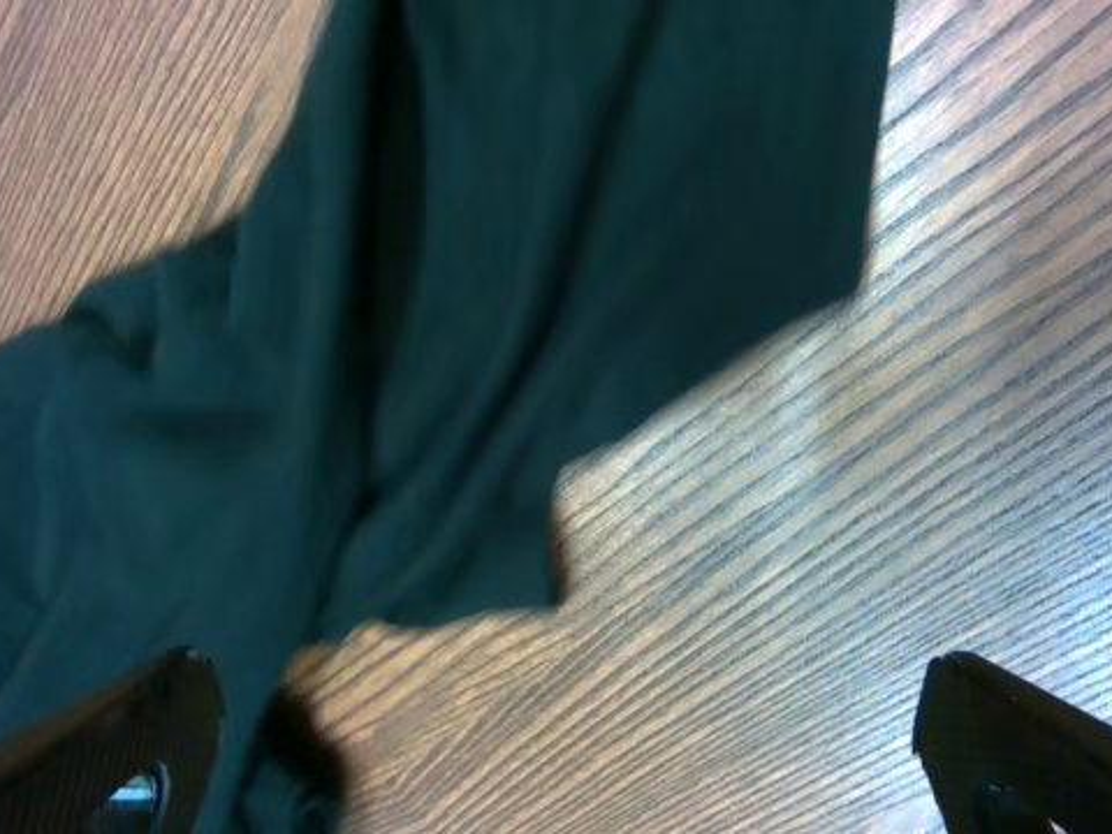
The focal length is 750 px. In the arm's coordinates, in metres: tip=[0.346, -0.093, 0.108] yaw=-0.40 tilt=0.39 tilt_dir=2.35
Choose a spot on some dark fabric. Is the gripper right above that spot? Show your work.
Dark fabric: at (237, 466)
Going straight down, the gripper lands at: (724, 430)
Offset right in the image: about -0.163 m
Offset up in the image: about -0.030 m
Image right, in the arm's axes = (cos(yaw), sin(yaw)) = (cos(-0.40), sin(-0.40)) = (0.921, -0.389)
Image up, in the arm's axes = (-sin(yaw), cos(yaw)) = (0.389, 0.921)
Move = offset right * image right + offset up * image up = -0.163 * (0.921, -0.389) + (-0.030) * (0.389, 0.921) = (-0.162, 0.036) m
Goal = tip + move = (0.346, -0.093) + (-0.162, 0.036) = (0.184, -0.057) m
Distance to move = sqrt((-0.162)^2 + 0.036^2) = 0.166 m
Lined up (within 0.02 m)? 0.166 >= 0.02, so no
